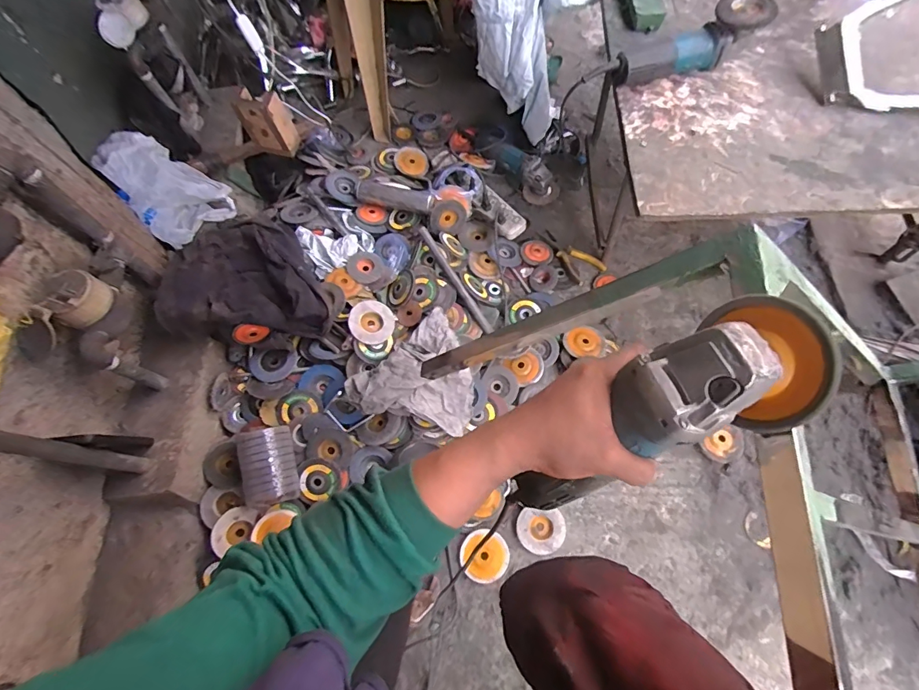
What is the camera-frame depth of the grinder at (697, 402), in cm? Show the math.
Opposite edges: (515, 479), (841, 372)
Physical size across the view: about 26.1 cm
Apparent size = sqrt((841 - 515)^2 + (479 - 372)^2) = 343 px
Focal length: about 450 px
Distance = focal length * physical size / apparent size = 450 * 26.1 / 343 = 34.2 cm
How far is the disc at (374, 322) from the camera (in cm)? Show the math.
Opposite edges: (347, 322), (395, 322)
Physical size across the view: about 10.4 cm
Apparent size = 395 - 347 = 48 px
Distance = focal length * physical size / apparent size = 450 * 10.4 / 48 = 97.5 cm
